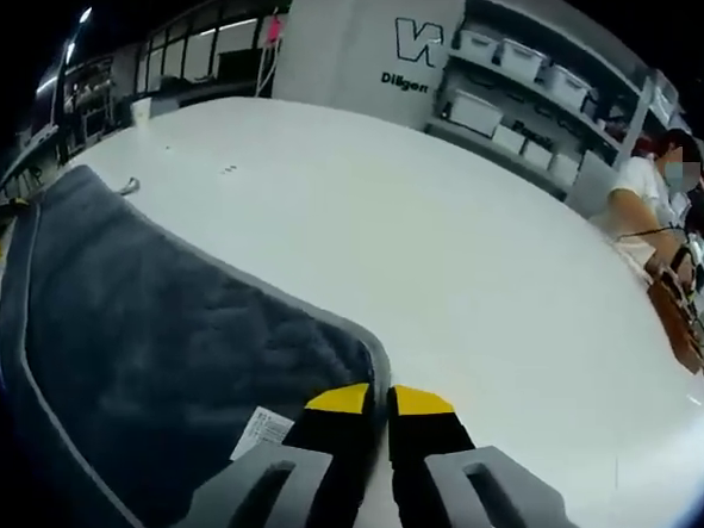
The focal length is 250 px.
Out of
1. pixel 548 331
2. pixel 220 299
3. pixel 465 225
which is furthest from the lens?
pixel 465 225

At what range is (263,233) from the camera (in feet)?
0.637

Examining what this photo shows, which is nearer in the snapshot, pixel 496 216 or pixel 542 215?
pixel 496 216

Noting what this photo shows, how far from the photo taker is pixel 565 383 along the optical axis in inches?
5.04

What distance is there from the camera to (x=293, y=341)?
0.413ft

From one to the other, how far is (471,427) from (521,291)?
0.487 feet

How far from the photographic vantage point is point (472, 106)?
1.456 meters

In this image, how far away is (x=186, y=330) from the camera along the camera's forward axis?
114 mm

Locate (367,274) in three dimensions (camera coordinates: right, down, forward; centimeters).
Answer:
(1.1, 0.8, 18.0)

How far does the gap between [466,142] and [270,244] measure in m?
2.116

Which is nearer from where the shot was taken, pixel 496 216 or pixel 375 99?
pixel 496 216

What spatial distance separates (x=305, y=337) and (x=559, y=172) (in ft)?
7.274

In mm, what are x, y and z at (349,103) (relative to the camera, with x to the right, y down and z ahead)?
(-52, -1558, 2088)

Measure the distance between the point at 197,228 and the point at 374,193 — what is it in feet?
0.619

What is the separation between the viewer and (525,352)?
148mm

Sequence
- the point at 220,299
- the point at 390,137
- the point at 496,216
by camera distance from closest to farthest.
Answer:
the point at 220,299 → the point at 496,216 → the point at 390,137

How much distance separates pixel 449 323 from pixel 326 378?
0.093m

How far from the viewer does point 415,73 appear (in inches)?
68.14

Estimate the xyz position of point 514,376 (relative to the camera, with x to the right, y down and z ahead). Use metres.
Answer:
(0.108, 0.076, 0.132)

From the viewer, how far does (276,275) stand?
164 millimetres

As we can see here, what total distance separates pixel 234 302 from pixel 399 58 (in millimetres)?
2483

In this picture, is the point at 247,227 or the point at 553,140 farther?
the point at 553,140

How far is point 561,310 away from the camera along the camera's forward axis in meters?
0.190
